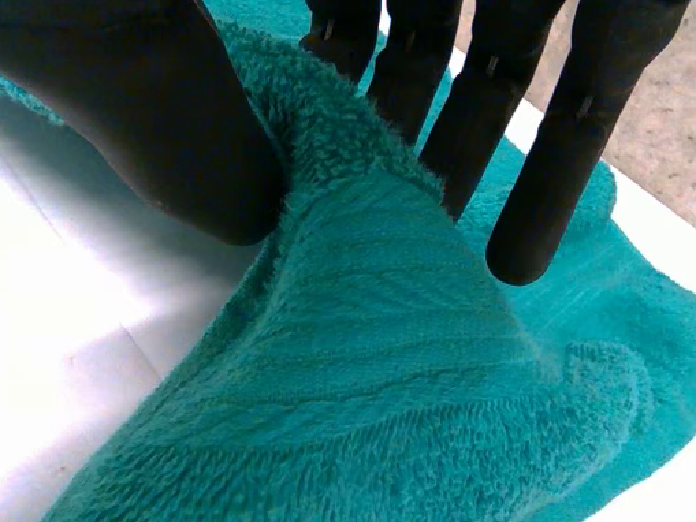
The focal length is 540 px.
Q1. I want to know how far point (652, 182) is from the camera. Answer in cm. Number only.
A1. 54.8

Q2. At what distance from the camera does point (674, 52) appear in cm? Number only.
A2. 51.2

Q3. What distance is there between point (652, 182) and point (662, 167) in cm? Number only.
A3. 1.7

